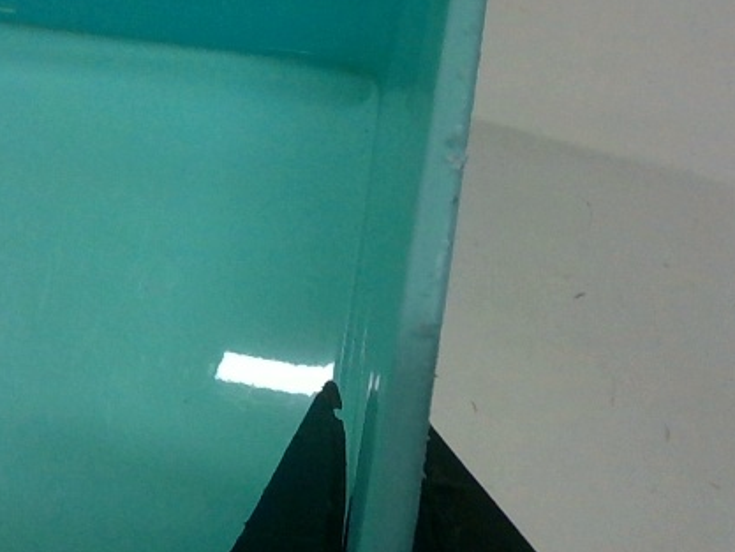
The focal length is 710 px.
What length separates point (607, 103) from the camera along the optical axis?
20.4 cm

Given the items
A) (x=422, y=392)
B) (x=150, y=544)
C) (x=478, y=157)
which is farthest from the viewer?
(x=478, y=157)

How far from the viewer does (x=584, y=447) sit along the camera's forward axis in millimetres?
173

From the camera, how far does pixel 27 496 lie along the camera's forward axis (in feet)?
0.51

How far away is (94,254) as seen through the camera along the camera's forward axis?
0.17 m

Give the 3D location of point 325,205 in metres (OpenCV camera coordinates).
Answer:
(-0.011, -0.018, 0.175)

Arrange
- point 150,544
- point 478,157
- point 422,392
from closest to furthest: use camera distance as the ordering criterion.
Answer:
point 422,392 → point 150,544 → point 478,157

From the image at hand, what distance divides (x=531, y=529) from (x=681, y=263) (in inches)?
3.10

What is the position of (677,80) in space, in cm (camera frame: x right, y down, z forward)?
(8.8, -5.6, 20.9)

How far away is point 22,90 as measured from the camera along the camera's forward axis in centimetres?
17.6

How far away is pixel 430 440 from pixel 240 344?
0.09 m

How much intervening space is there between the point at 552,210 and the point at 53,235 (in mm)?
127

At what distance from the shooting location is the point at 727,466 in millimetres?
176

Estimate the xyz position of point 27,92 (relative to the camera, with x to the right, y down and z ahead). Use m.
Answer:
(-0.089, -0.048, 0.177)

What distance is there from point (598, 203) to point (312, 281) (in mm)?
80

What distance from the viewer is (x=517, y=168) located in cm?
19.3

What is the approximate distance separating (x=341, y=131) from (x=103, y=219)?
6.3 centimetres

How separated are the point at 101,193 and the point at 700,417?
15.5 cm

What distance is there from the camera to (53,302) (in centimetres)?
16.4

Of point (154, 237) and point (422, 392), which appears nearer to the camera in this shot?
point (422, 392)

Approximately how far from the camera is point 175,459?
0.16 metres

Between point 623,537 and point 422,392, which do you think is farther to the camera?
point 623,537
